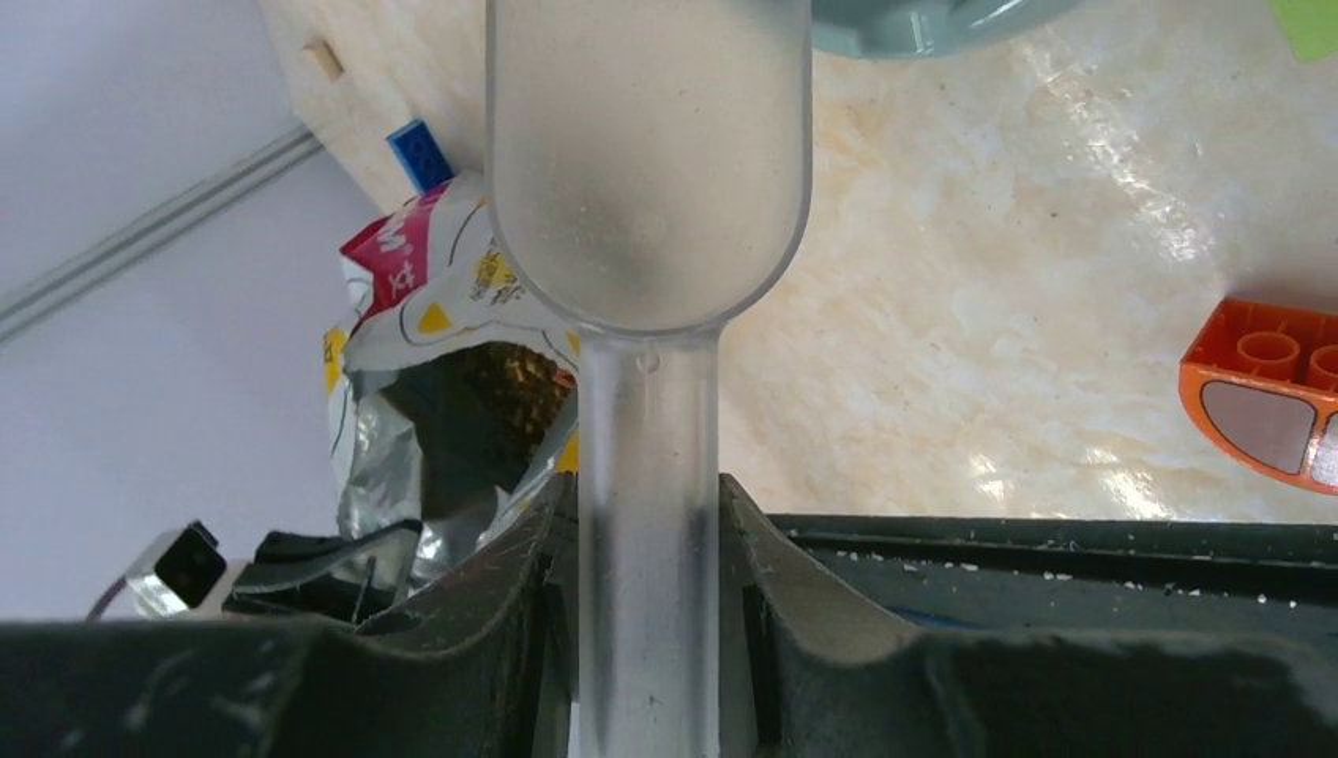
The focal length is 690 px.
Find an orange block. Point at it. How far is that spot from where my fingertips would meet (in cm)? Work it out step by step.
Where the fingertips would meet: pixel (651, 478), depth: about 14.9 cm
Orange block: pixel (1261, 359), depth: about 18.9 cm
Ahead = object depth - fingertip depth = 18.9 - 14.9 = 4.0 cm
Right of the fingertips: about 17.0 cm
Down from the fingertips: about -2.7 cm
Total distance = sqrt(ahead^2 + right^2 + down^2) = sqrt(4.0^2 + 17.0^2 + (-2.7)^2) = 17.7 cm
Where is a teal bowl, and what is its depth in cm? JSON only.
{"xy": [917, 35], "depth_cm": 17.1}
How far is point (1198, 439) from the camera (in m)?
0.24
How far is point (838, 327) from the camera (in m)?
0.35
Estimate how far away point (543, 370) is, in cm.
47.4
